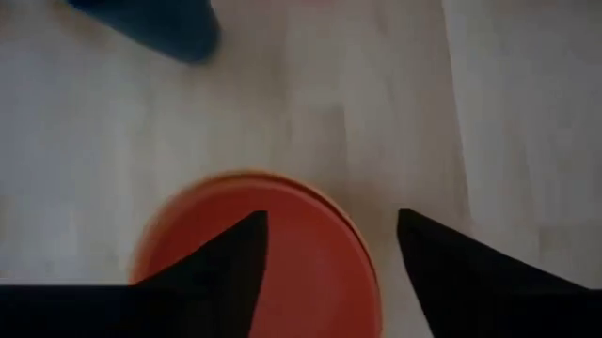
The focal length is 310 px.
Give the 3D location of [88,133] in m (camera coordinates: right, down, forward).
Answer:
(-0.223, -0.039, 0.314)

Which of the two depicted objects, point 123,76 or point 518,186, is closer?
point 518,186

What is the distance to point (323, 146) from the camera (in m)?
0.270

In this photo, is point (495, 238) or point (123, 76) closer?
point (495, 238)

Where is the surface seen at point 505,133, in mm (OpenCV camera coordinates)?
(164, -31, 245)

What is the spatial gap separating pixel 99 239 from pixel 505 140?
38.1 centimetres

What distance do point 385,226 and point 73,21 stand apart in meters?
0.395

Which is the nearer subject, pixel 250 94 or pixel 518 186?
pixel 518 186

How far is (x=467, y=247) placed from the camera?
7.5 centimetres

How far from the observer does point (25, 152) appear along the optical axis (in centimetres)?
32.5

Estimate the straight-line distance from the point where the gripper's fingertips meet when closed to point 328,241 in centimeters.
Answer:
10.1

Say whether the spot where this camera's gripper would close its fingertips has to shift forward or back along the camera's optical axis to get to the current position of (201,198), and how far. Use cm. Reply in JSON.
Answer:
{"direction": "forward", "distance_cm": 9.9}

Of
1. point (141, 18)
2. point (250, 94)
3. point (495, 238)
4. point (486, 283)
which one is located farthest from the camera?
point (250, 94)

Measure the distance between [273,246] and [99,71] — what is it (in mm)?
272

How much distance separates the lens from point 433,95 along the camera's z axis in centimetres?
25.8

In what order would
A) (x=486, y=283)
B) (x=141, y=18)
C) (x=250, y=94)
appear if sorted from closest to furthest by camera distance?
(x=486, y=283), (x=141, y=18), (x=250, y=94)

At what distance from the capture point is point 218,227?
0.728 feet

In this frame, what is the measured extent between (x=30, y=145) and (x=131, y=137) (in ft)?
0.404

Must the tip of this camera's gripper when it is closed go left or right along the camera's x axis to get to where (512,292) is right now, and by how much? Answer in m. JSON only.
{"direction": "right", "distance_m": 0.028}

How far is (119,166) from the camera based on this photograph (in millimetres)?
303

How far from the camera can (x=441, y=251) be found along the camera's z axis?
0.077m

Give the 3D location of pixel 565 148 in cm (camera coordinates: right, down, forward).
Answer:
(20.6, -1.8, 23.6)

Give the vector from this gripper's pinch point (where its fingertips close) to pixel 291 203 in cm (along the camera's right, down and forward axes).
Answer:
(-1.8, 0.2, 9.5)

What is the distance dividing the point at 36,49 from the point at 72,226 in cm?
20.7

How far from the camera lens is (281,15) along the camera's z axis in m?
0.291

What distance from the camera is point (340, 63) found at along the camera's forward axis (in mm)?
276

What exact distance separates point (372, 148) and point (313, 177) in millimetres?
57
